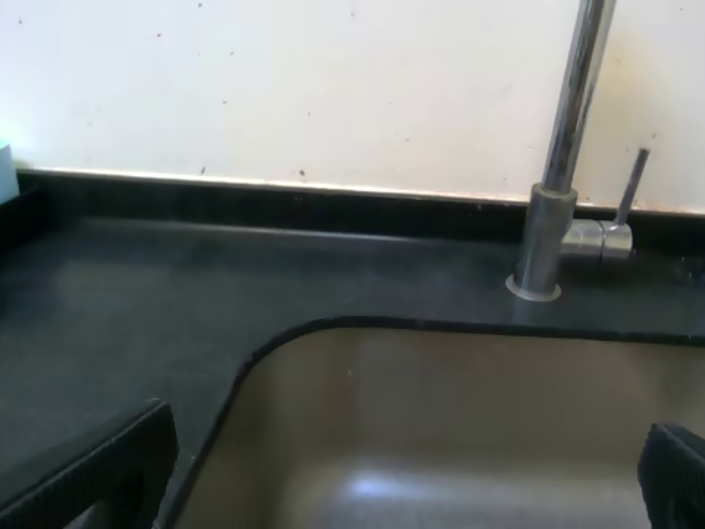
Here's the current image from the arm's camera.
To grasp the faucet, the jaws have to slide right.
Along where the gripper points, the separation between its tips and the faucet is 278 mm.
